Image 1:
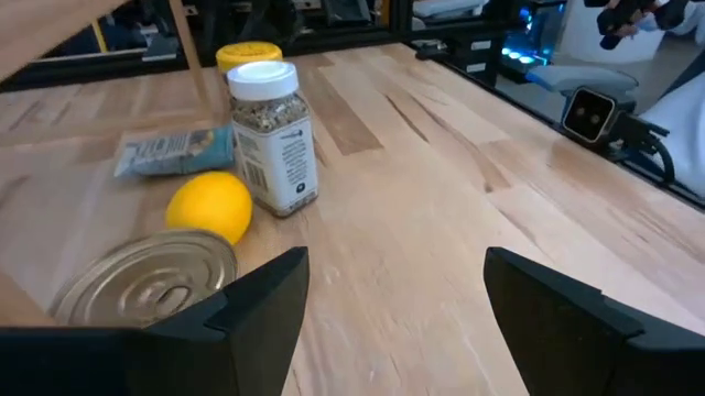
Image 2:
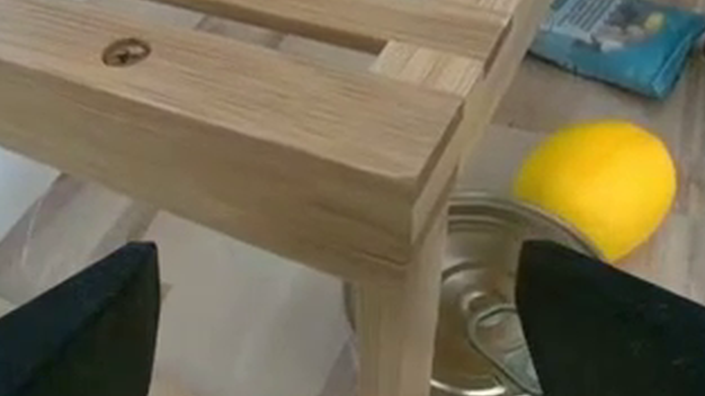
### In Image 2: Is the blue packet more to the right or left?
right

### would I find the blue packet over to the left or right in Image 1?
left

